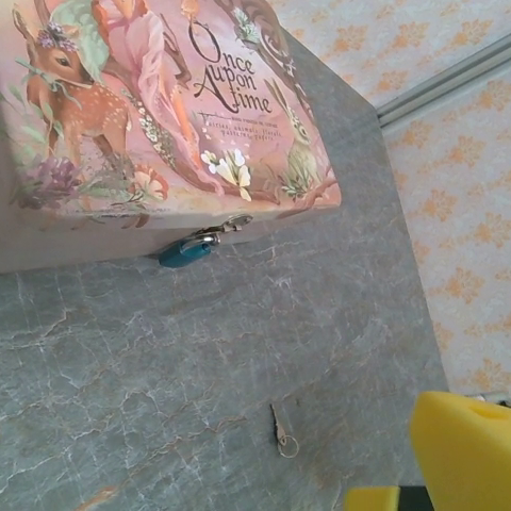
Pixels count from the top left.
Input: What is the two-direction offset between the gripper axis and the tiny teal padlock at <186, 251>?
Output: left 1.0 cm; down 3.4 cm
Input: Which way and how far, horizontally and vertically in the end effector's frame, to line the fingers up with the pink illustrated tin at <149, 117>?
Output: left 2.5 cm; up 4.5 cm
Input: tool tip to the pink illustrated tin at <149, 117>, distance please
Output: ~14.4 cm
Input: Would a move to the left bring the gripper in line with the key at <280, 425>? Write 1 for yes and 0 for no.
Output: 0
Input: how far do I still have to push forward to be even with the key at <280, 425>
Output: ~16.3 cm
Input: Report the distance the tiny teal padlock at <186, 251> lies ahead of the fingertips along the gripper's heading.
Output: ~15.7 cm
